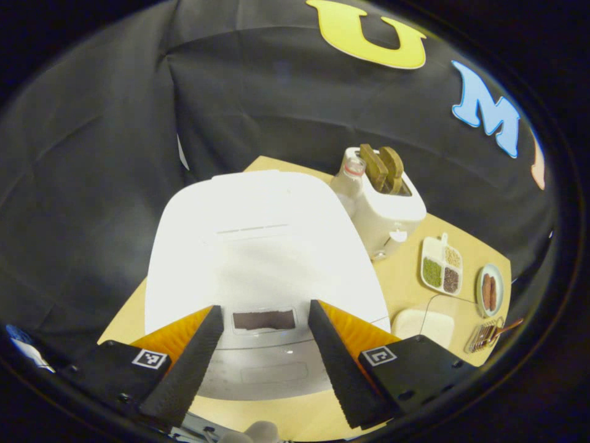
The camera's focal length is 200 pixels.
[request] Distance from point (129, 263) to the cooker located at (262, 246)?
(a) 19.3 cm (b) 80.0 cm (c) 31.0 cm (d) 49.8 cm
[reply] (b) 80.0 cm
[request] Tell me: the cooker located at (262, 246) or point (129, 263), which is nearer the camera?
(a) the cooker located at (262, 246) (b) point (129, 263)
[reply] (a) the cooker located at (262, 246)
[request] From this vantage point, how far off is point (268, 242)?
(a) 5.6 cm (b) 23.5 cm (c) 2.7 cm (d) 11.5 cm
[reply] (b) 23.5 cm
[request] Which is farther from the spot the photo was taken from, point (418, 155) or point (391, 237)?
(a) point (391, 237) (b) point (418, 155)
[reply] (b) point (418, 155)
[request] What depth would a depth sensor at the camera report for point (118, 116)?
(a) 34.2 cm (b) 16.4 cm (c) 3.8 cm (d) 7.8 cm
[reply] (a) 34.2 cm
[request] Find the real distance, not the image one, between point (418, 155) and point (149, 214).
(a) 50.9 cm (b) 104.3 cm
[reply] (b) 104.3 cm
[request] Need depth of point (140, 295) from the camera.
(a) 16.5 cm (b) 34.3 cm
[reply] (b) 34.3 cm
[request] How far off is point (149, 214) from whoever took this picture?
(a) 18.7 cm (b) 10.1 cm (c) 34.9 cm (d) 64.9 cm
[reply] (d) 64.9 cm
